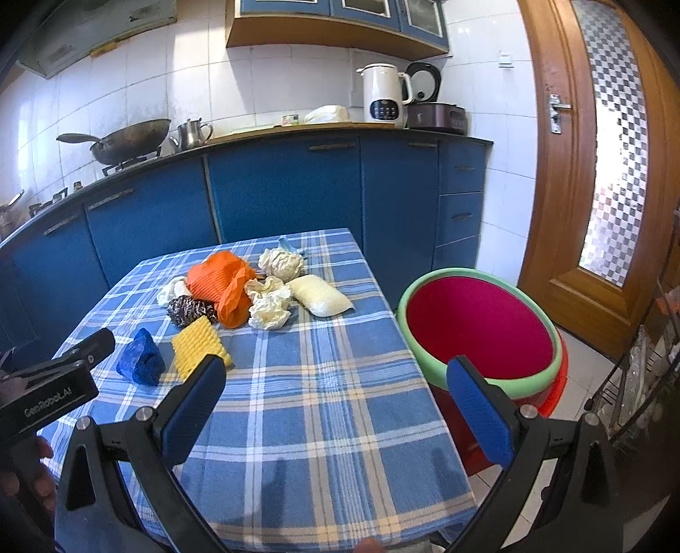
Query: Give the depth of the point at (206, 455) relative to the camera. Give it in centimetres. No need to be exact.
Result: Roughly 15 cm.
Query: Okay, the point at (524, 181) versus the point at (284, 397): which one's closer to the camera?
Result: The point at (284, 397).
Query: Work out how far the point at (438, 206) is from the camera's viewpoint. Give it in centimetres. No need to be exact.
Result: Roughly 103 cm.
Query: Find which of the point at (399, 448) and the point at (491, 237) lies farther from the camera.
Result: The point at (491, 237).
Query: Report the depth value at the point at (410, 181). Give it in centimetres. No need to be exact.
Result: Roughly 90 cm.
